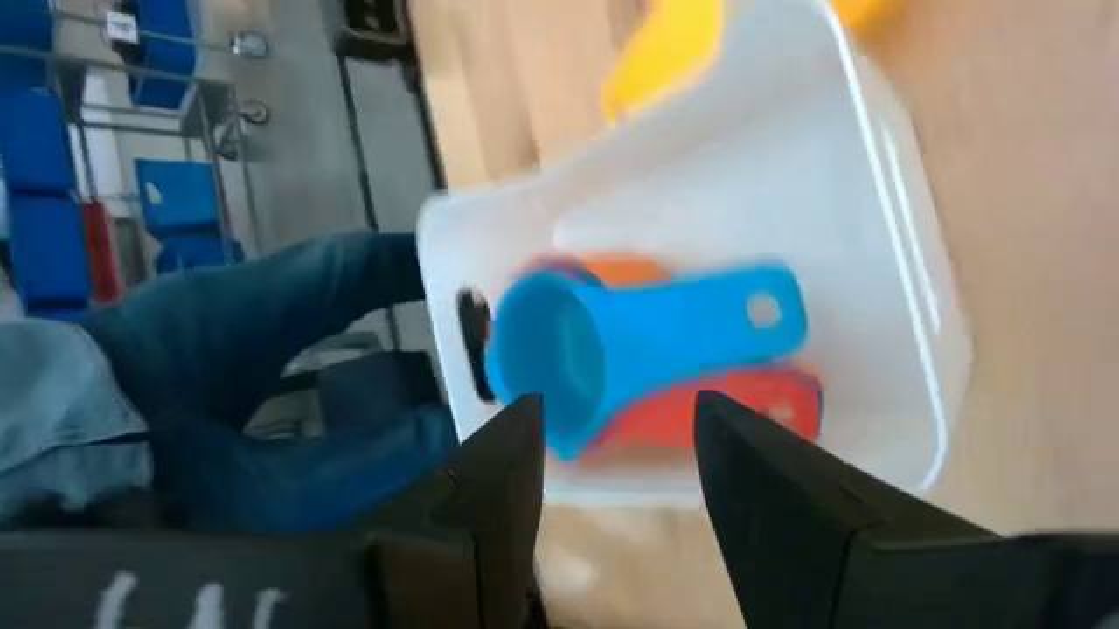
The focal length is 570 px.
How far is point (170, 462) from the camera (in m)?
0.619
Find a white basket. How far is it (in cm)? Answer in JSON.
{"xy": [763, 168], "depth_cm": 21.3}
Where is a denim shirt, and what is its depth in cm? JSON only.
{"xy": [67, 411], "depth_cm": 53.6}
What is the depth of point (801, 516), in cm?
6.6
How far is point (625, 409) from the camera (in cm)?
19.6
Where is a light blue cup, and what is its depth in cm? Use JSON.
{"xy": [597, 346], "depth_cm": 21.0}
